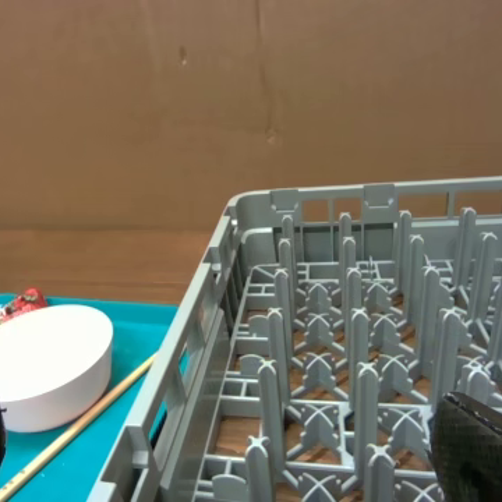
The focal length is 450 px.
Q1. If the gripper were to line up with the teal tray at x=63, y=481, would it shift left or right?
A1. left

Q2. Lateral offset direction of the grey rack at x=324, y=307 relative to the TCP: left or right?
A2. right

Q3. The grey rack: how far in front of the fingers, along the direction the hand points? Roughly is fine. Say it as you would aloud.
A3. eleven inches

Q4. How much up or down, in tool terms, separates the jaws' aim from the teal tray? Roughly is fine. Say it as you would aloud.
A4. eight inches down

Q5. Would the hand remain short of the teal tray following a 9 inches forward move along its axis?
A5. no

